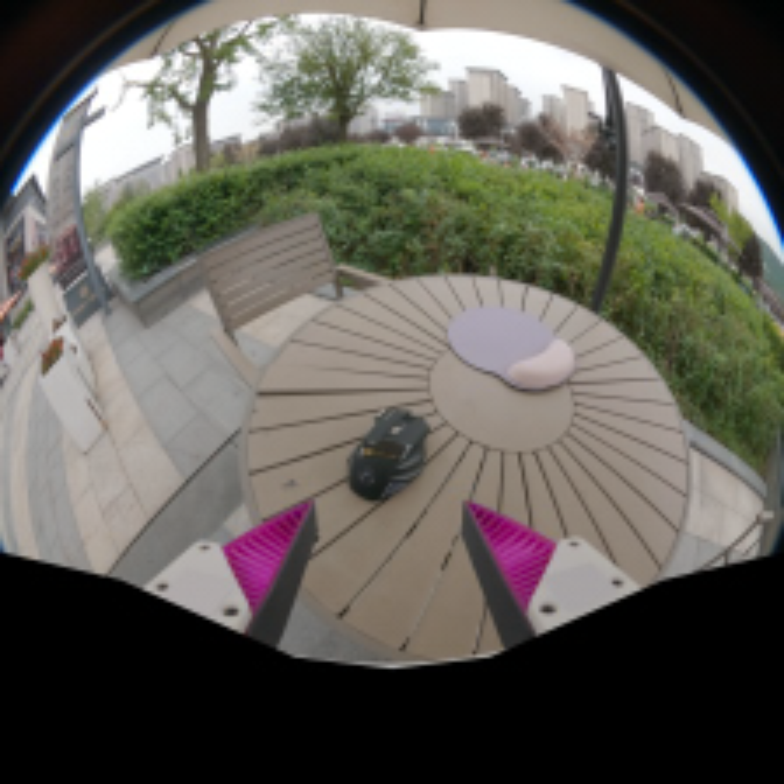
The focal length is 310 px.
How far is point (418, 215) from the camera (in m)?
1.940
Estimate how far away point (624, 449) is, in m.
0.362
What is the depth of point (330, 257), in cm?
107.3
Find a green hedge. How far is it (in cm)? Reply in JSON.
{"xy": [386, 211], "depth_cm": 209.5}
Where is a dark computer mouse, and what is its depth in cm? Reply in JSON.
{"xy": [390, 456], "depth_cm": 34.5}
